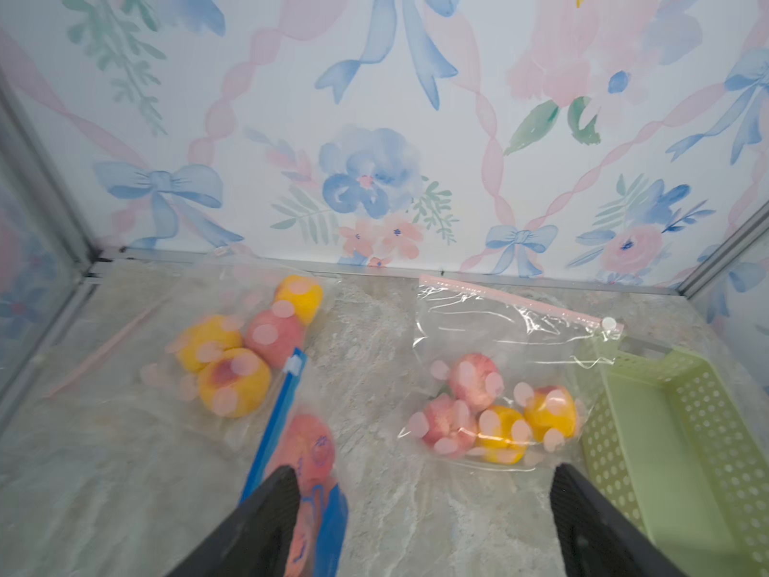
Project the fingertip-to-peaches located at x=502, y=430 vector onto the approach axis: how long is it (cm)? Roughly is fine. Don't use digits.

nineteen centimetres

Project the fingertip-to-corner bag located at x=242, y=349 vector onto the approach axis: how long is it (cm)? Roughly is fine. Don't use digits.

twenty-two centimetres

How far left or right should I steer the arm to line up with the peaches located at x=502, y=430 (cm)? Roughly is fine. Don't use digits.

right: eight centimetres

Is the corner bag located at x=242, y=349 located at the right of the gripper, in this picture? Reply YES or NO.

NO

